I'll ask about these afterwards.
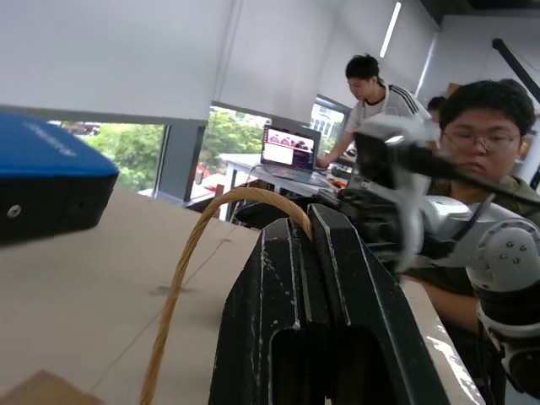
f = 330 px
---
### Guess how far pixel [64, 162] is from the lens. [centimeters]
43.6 cm.

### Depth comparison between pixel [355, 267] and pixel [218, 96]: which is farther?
Pixel [218, 96].

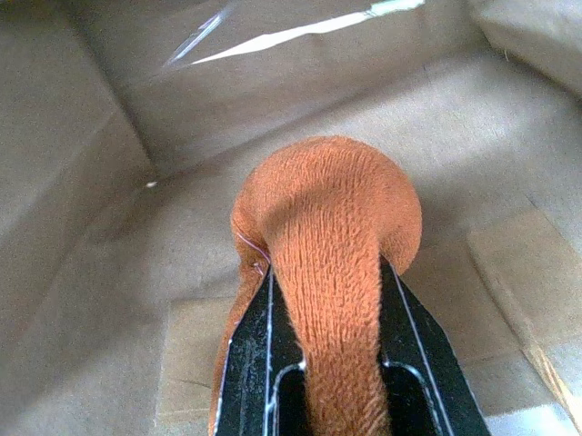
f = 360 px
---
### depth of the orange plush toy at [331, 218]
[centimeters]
7.2 cm.

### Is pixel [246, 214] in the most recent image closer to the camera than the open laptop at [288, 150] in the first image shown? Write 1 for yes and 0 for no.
1

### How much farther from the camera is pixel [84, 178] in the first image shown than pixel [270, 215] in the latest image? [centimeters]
36.4 cm.

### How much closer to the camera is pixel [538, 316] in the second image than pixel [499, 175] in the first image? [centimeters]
66.1 cm.

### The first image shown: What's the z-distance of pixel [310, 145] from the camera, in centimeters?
168.2 cm.

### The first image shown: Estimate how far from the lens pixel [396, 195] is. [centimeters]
24.6 cm.

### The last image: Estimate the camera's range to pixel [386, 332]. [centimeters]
6.2 cm.

